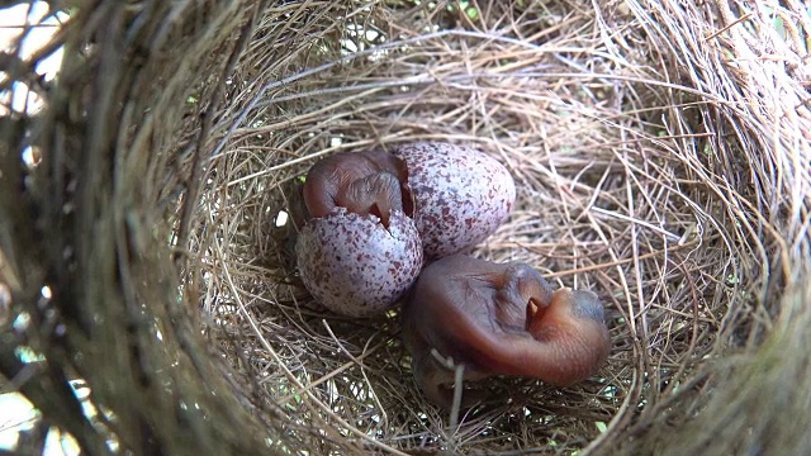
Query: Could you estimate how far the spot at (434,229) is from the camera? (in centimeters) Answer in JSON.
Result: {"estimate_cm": 13.2}
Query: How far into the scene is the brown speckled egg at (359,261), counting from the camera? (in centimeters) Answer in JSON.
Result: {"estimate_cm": 12.4}
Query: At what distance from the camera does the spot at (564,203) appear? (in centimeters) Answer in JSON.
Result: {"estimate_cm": 14.8}
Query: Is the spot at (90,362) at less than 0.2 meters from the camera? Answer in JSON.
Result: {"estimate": true}
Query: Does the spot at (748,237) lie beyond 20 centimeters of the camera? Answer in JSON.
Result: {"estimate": false}
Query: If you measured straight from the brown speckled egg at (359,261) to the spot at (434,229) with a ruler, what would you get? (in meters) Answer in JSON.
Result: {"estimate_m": 0.014}
